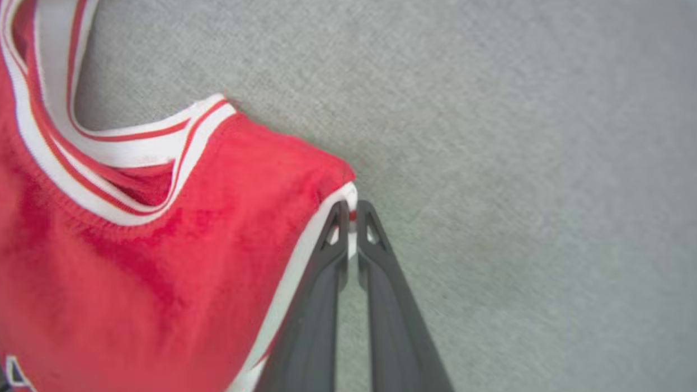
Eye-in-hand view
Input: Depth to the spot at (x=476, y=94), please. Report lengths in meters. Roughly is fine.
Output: 0.15 m
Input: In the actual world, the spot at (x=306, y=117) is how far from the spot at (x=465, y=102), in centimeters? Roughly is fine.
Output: 9 cm
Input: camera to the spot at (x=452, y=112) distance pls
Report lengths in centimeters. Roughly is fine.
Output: 15 cm
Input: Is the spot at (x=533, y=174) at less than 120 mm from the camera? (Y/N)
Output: N
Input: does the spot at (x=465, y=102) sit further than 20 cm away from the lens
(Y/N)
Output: N
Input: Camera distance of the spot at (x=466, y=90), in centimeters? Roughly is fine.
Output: 15 cm
